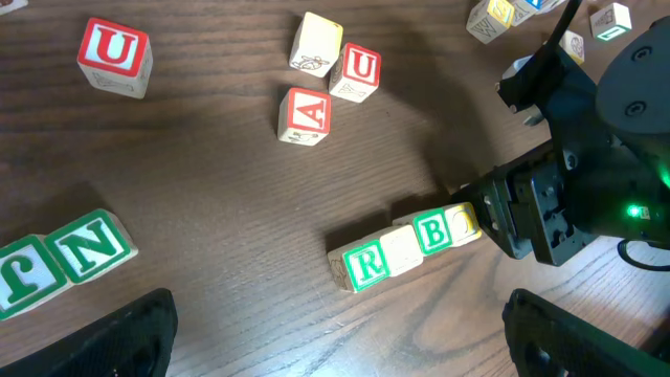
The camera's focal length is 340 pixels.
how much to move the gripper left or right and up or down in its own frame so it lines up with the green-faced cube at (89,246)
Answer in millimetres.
127 left and 31 down
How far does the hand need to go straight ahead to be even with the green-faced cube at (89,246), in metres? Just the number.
0.071
